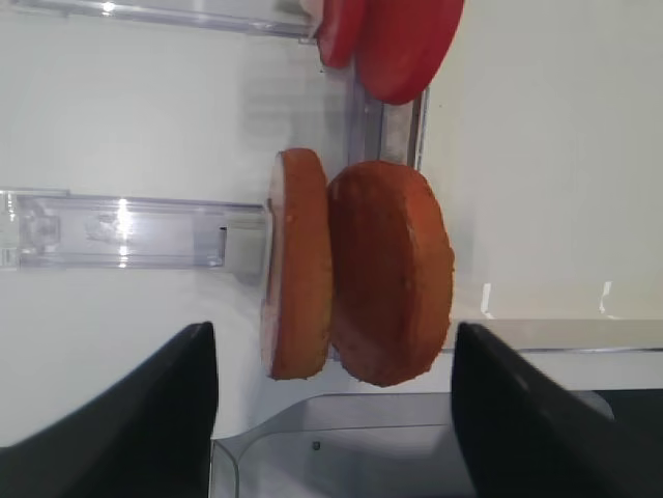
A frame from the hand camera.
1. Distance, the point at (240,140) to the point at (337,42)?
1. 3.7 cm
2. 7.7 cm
2
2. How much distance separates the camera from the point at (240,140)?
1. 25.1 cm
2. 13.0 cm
1
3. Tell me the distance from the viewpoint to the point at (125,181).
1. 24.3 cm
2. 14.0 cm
1
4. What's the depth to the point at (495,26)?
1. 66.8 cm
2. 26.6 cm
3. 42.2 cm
2
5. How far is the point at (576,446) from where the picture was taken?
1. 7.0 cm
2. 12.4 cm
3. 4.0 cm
1
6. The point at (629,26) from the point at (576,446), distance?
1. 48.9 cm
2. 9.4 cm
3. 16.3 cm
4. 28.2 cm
4
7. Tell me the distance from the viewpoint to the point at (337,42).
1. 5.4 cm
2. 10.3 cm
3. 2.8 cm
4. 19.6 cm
4
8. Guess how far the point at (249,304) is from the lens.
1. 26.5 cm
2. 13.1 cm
1
